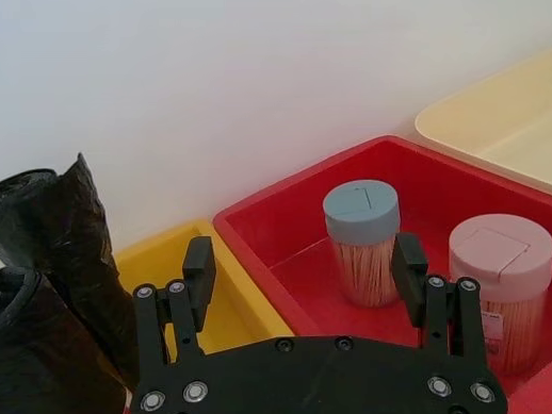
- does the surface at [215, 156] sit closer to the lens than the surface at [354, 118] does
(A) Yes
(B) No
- (A)
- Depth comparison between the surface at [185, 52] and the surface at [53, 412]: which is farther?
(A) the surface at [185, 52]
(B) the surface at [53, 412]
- (A)
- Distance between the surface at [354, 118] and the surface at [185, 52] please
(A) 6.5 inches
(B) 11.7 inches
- (A)
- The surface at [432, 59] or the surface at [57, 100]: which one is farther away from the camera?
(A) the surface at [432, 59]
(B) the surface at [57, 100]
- (A)
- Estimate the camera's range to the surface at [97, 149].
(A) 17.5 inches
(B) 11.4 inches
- (B)
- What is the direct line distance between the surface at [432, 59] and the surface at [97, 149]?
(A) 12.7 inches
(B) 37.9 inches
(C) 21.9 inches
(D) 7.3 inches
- (A)
